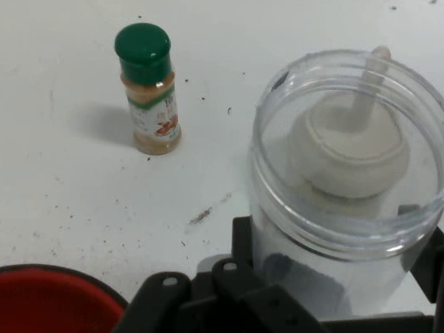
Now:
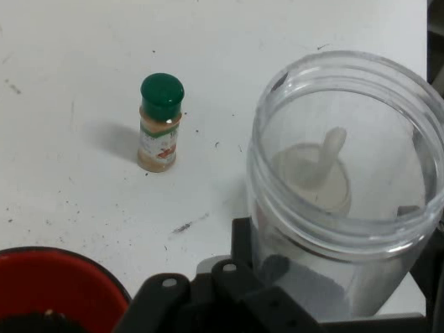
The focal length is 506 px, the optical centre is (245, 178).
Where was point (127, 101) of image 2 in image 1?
[114, 77]
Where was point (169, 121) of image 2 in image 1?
[159, 84]
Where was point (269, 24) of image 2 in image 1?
out of view
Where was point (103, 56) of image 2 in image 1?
[81, 32]
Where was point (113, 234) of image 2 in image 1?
[117, 236]
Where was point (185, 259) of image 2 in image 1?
[209, 254]
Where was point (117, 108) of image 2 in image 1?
[105, 88]
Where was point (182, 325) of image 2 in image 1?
on the gripper
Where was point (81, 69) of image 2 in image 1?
[57, 50]
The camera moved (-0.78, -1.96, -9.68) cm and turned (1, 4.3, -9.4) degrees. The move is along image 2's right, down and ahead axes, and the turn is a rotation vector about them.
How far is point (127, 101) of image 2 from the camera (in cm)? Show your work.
In image 1: (114, 77)
Lens distortion: small
Corrected for the turn = (114, 77) rotated by (-1, -4.3, 9.4) degrees = (91, 61)
Parallax in y = 61 - 101 = -40 px
Pixels from centre = 61 - 178 = -117 px
Depth = (focal length * move down - pixels from centre * move ahead) / parallax = (506 * (-1.96) - (-117) * (-9.68)) / (-40) = (-991.76 - 1132.56) / (-40) = -2124.32 / (-40) = 53.1 cm
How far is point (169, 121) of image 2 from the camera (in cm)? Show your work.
In image 1: (159, 84)
Lens distortion: small
Corrected for the turn = (159, 84) rotated by (-1, -4.3, 9.4) degrees = (136, 76)
Parallax in y = 76 - 121 = -45 px
Pixels from centre = 76 - 178 = -102 px
Depth = (focal length * move down - pixels from centre * move ahead) / parallax = (506 * (-1.96) - (-102) * (-9.68)) / (-45) = (-991.76 - 987.36) / (-45) = -1979.12 / (-45) = 44.0 cm
